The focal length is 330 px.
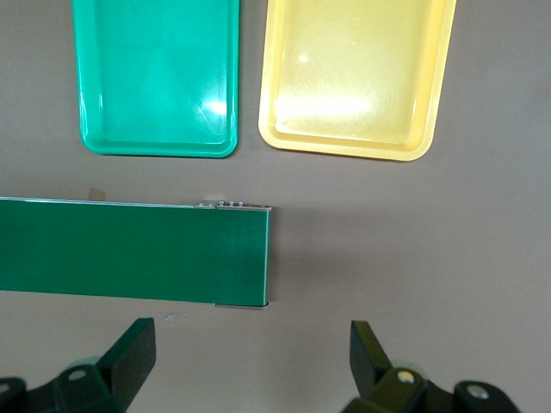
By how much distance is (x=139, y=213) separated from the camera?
0.50 m

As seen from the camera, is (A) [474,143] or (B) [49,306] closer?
(A) [474,143]

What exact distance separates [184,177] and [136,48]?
21.7cm

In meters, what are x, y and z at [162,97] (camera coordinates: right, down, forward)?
(-0.187, -0.179, 0.536)

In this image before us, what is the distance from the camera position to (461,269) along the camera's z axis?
1.841 ft

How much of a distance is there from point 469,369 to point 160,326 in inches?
22.21

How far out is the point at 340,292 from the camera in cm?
58.0

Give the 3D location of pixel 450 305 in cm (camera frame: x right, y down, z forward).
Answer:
(29.9, 16.8, 57.3)

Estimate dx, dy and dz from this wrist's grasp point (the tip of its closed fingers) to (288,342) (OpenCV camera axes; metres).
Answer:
(0.031, 0.184, 0.437)

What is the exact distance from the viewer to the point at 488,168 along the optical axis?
0.53 m

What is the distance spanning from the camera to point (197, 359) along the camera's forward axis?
2.022 ft

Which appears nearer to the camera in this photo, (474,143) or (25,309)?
(474,143)

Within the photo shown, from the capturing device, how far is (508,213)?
0.54 metres

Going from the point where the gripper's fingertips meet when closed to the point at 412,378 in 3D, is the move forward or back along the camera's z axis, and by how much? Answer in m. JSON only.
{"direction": "back", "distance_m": 0.062}

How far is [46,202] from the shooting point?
503mm

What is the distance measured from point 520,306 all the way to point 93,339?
0.77 metres

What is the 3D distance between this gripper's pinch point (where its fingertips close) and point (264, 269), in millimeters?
348

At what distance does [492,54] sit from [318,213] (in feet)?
1.18

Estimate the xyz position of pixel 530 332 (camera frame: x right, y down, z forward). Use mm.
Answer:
(440, 217, 573)

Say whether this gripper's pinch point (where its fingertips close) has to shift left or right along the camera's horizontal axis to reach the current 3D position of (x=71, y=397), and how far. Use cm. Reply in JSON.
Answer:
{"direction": "left", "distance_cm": 4.9}

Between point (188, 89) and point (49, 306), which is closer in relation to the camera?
point (188, 89)

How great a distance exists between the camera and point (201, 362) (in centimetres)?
61.7

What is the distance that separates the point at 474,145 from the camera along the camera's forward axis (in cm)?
52.5

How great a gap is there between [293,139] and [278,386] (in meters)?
0.45

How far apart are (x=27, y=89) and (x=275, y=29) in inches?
16.58
